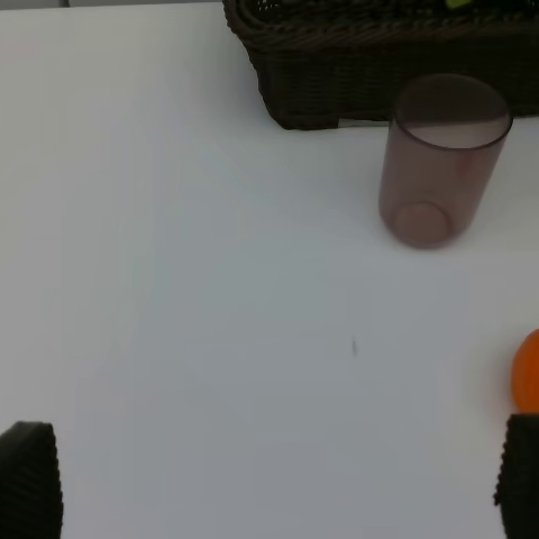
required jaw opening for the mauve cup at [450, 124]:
0.066 meters
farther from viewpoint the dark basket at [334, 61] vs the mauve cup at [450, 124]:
The dark basket
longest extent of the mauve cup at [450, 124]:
0.114 meters
